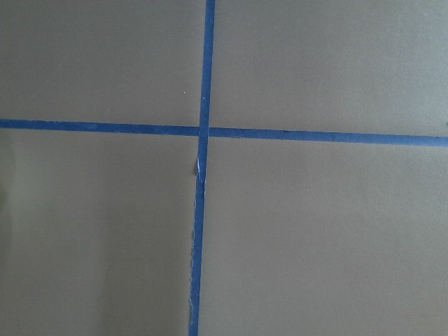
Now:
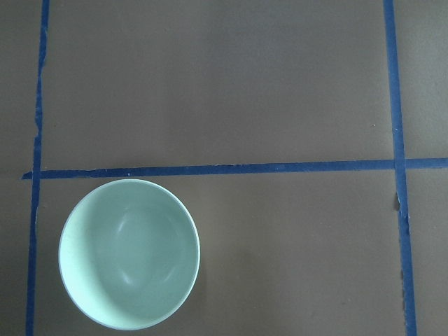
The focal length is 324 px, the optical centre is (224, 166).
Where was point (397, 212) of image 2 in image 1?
[195, 177]
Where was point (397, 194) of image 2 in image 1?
[197, 159]
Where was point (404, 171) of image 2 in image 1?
[206, 138]
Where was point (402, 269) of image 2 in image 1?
[194, 229]
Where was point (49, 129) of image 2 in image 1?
out of view
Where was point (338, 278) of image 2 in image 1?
[135, 236]
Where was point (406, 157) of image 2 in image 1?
[210, 125]
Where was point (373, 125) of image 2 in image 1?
[183, 93]
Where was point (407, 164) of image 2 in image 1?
[209, 132]
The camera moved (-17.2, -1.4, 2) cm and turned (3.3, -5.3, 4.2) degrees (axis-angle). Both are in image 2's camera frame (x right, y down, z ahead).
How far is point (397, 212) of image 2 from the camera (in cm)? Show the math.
Same point in image 1: (195, 177)
Lens distortion: small
With the camera's turn undone = (195, 177) rotated by (-3.3, 5.3, -4.2) degrees = (227, 197)
Disparity in x = 227 - 397 = -170 px
Pixels from centre = 227 - 224 = 3 px
Depth = (focal length · move right - pixels from centre · move ahead) / disparity = (324 · (-17.2) - 3 · 2) / (-170) = (-5572.8 - 6) / (-170) = -5578.8 / (-170) = 32.8 cm
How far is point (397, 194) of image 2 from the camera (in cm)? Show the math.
Same point in image 1: (197, 159)
Lens distortion: small
With the camera's turn undone = (197, 159) rotated by (-3.3, 5.3, -4.2) degrees = (227, 179)
Disparity in x = 227 - 397 = -170 px
Pixels from centre = 227 - 224 = 3 px
Depth = (focal length · move right - pixels from centre · move ahead) / disparity = (324 · (-17.2) - 3 · 2) / (-170) = (-5572.8 - 6) / (-170) = -5578.8 / (-170) = 32.8 cm
